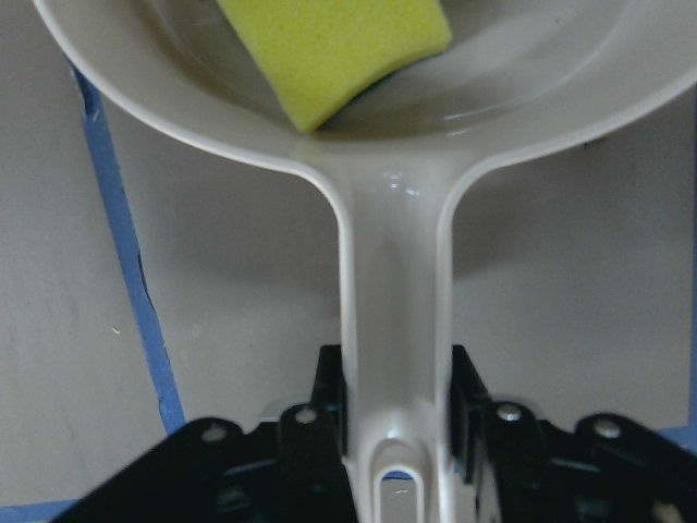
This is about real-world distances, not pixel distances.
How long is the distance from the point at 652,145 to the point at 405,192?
4.74 inches

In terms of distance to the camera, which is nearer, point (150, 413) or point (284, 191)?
point (284, 191)

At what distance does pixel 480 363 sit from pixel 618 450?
130mm

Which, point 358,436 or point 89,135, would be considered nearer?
point 358,436

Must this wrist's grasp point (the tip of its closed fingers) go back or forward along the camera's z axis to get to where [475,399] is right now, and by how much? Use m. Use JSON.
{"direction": "back", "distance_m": 0.036}

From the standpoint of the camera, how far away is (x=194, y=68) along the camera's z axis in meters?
0.186

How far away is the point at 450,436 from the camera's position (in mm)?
143

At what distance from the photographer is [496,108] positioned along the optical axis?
7.46 inches

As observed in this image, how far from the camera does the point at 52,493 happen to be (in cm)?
24.2

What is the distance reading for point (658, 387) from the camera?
23.0 cm

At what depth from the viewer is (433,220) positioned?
0.145 m

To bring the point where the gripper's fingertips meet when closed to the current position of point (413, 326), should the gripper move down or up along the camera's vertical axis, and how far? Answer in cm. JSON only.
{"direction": "up", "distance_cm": 1.9}

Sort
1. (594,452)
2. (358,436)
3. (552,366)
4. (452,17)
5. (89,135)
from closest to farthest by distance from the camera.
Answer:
(594,452) → (358,436) → (452,17) → (89,135) → (552,366)

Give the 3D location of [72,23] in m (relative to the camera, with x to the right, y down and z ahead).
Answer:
(-0.085, -0.071, 0.152)

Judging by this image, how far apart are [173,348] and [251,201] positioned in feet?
0.246

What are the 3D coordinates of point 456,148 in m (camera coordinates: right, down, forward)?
(0.030, -0.034, 0.154)

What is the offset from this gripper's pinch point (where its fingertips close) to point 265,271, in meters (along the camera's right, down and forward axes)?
(-0.051, -0.033, 0.058)

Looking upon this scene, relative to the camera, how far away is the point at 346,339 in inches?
5.71

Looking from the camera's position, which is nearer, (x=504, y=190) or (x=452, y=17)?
(x=452, y=17)

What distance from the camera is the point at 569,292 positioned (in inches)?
8.64

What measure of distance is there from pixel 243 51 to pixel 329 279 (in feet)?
0.312

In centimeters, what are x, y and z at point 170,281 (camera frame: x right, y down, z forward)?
(-8.0, 0.9, 21.8)

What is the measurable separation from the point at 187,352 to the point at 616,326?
18.9 cm

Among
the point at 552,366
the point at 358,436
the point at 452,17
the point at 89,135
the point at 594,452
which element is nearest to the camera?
the point at 594,452

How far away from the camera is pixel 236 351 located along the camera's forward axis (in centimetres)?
22.6

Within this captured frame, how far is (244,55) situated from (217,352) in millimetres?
124

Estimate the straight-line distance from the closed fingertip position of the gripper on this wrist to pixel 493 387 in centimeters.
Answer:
8.9
